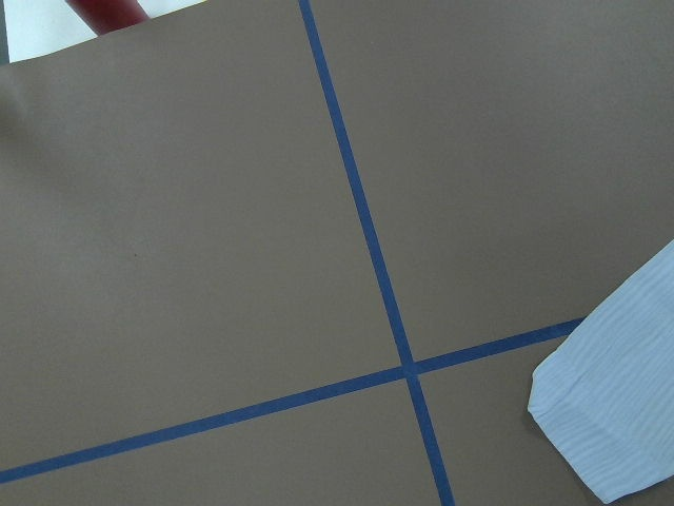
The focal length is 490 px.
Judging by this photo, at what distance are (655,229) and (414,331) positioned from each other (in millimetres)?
209

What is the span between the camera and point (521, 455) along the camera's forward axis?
368 millimetres

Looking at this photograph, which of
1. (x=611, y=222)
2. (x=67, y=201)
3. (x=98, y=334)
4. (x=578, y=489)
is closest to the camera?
(x=578, y=489)

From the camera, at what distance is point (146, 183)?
0.458m

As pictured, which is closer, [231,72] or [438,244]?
[438,244]

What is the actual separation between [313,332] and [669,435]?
0.277m

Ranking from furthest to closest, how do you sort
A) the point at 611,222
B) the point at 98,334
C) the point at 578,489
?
the point at 98,334 → the point at 611,222 → the point at 578,489

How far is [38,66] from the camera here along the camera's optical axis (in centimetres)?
50.3

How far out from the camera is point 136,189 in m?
0.458

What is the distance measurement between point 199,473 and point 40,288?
224 millimetres

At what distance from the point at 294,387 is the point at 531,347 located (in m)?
0.191

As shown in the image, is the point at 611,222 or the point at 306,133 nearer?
the point at 611,222

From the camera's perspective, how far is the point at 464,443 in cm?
37.5

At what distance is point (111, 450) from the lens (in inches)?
16.06

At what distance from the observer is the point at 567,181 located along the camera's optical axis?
0.408m

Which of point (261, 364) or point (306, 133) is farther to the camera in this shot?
point (306, 133)

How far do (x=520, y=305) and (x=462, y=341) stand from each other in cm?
5.4

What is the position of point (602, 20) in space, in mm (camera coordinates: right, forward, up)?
(237, 435, 210)

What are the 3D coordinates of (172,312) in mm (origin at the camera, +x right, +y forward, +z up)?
(-144, 427, -49)

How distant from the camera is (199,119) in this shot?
1.527 ft

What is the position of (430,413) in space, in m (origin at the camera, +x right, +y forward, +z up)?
(0.072, 0.383, -0.123)

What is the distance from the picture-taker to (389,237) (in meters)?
0.417

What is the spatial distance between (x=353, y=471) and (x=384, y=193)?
0.228m
